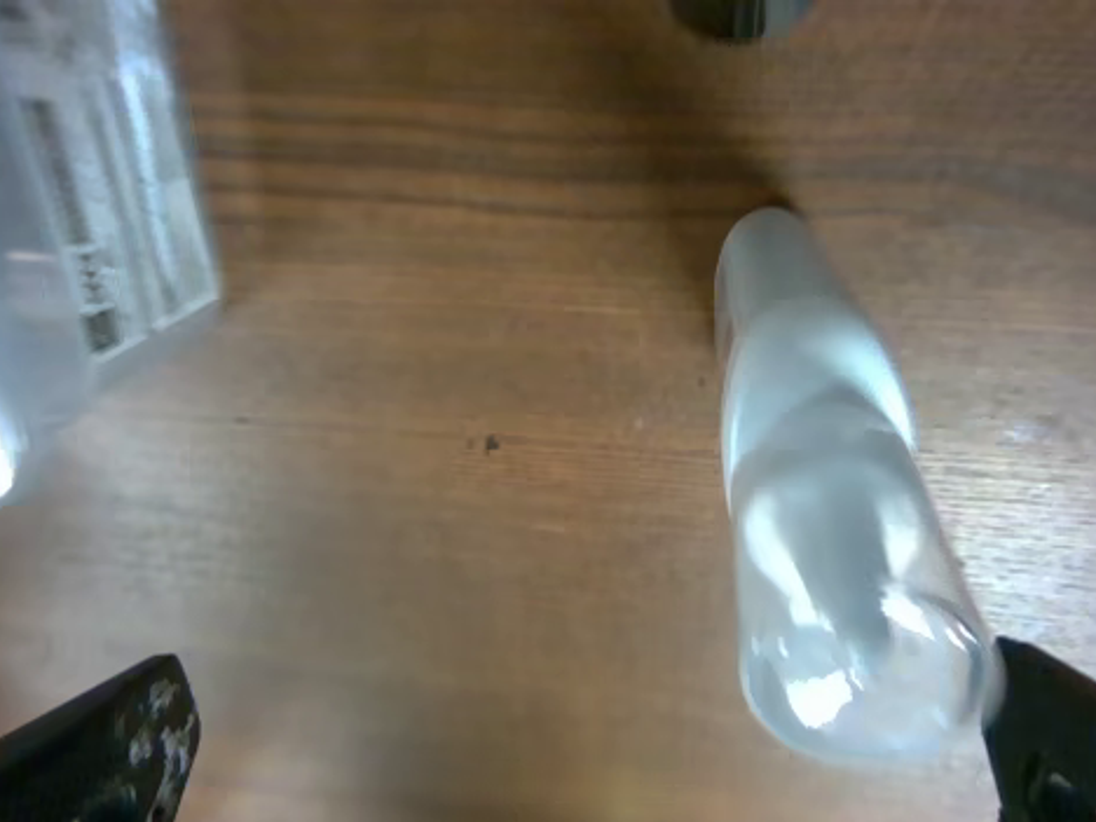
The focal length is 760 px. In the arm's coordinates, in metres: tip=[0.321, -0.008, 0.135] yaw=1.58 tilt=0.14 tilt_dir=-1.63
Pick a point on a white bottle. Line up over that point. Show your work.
White bottle: pixel (870, 654)
Spot straight below the gripper: (629, 341)
Error right in the picture ≈ 0.037 m
Error up in the picture ≈ 0.009 m (measured in the arm's xy plane; from this camera angle, the point appears below the landing spot)
Picture right, in the arm's axes = (cos(yaw), sin(yaw)) = (cos(1.58), sin(1.58)) = (-0.009, 1.000)
Picture up, in the arm's axes = (-sin(yaw), cos(yaw)) = (-1.000, -0.009)
Move = error right × picture right + error up × picture up = 0.037 × (-0.009, 1.000) + 0.009 × (-1.000, -0.009) = (-0.009, 0.037) m
Target = tip + move = (0.321, -0.008) + (-0.009, 0.037) = (0.312, 0.029) m
Distance to move = √((-0.009)² + 0.037²) = 0.038 m
Lined up already (within 0.02 m)? 0.038 ≥ 0.02, so no
